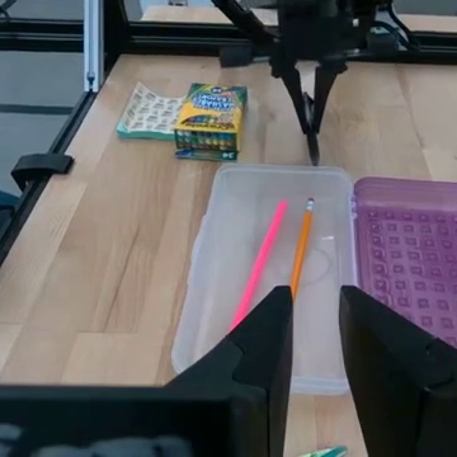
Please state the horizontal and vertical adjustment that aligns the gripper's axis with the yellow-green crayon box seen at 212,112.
left by 84 millimeters, then up by 16 millimeters
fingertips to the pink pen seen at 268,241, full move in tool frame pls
left by 17 millimeters, then down by 90 millimeters, then forward by 263 millimeters
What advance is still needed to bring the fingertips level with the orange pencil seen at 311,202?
approx. 306 millimeters
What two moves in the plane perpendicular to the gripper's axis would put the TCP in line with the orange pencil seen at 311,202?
right by 26 millimeters, then down by 65 millimeters
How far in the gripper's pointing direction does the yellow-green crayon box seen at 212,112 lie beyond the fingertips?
approx. 404 millimeters
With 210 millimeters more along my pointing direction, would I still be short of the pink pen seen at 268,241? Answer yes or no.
yes
